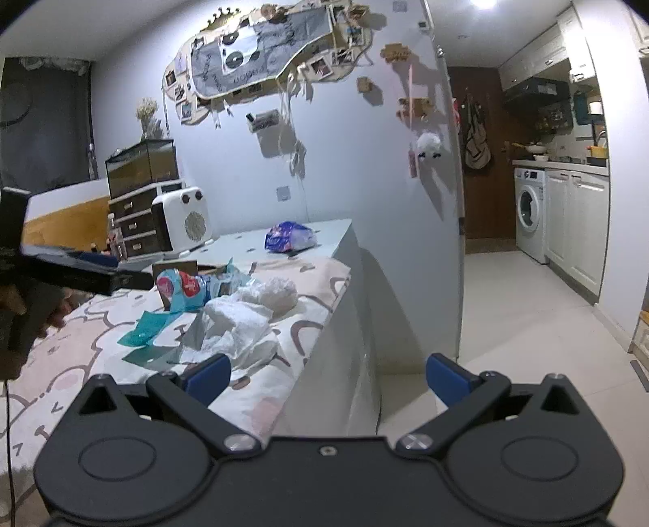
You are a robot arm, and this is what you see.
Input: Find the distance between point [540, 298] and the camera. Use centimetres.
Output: Somewhere near 173.0 centimetres.
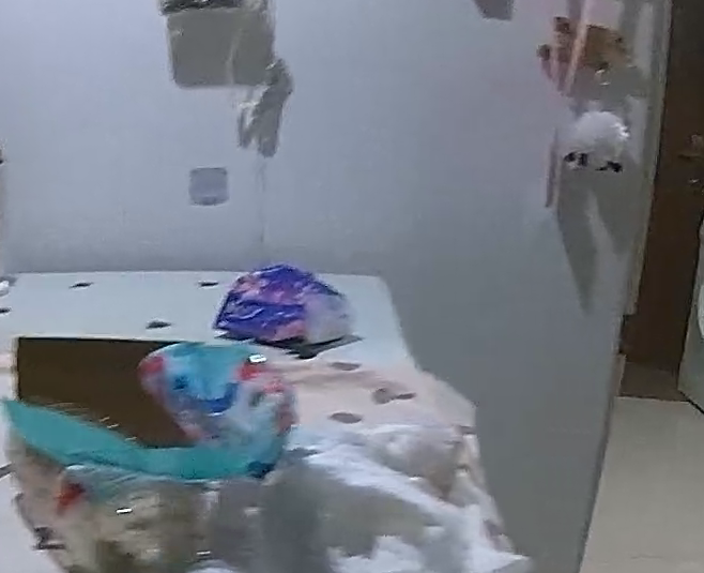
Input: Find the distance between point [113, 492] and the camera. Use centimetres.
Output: Somewhere near 35.9 centimetres.
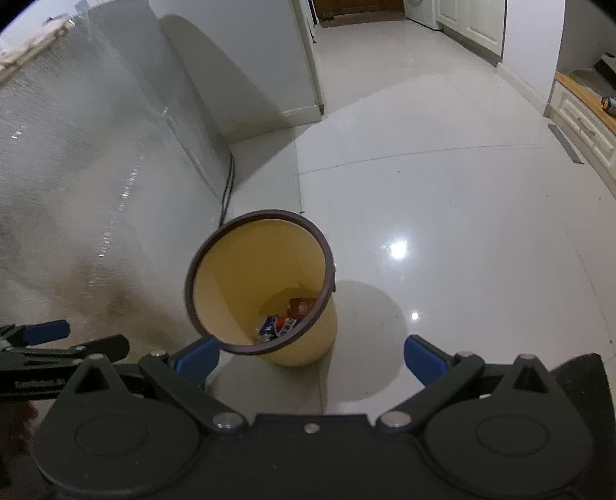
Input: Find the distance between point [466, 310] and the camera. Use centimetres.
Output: Somewhere near 58.5 centimetres.
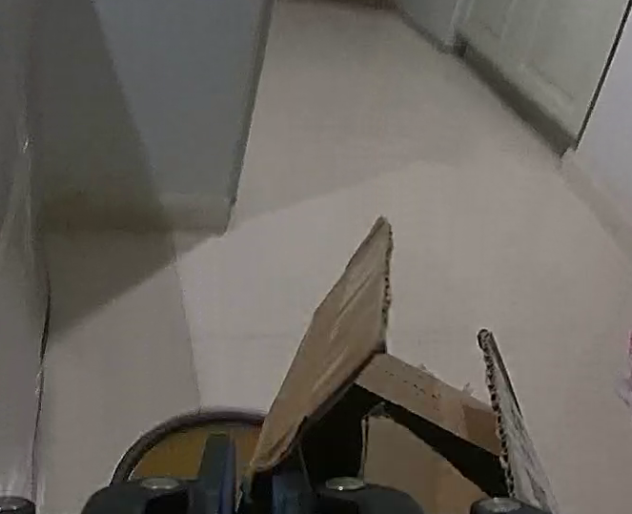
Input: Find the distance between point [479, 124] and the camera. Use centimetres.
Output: Somewhere near 220.7 centimetres.
